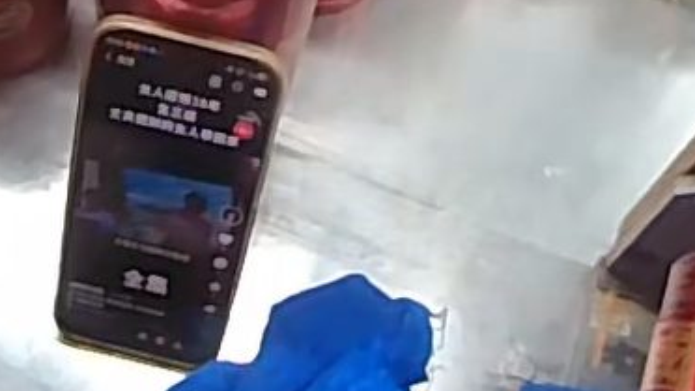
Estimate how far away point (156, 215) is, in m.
0.433
